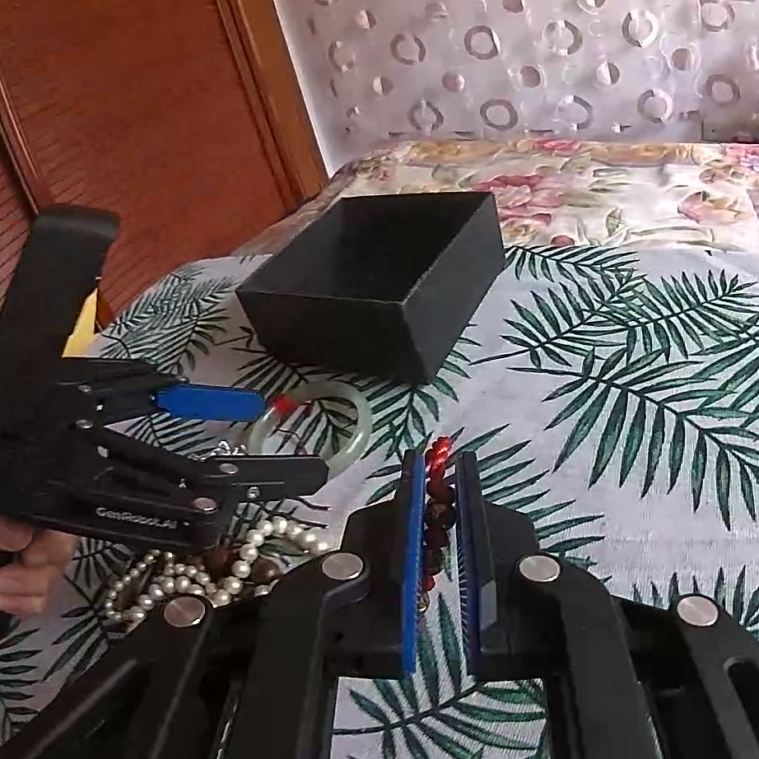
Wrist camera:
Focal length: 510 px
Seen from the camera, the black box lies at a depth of 14.7 inches.
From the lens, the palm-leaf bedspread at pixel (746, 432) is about 7.8 inches away.
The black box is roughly 6.2 inches across.
